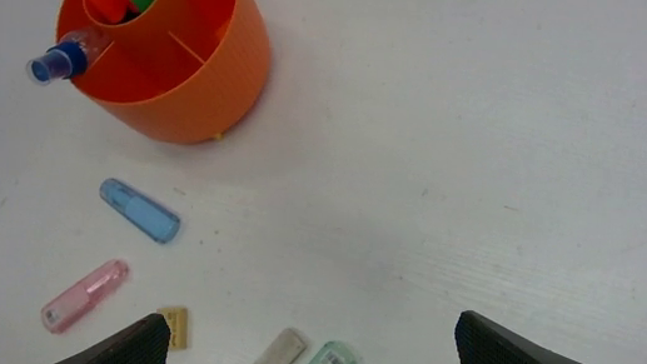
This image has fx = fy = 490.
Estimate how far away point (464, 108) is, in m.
0.379
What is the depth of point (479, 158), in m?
0.369
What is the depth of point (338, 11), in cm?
42.3
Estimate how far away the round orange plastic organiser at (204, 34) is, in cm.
35.5
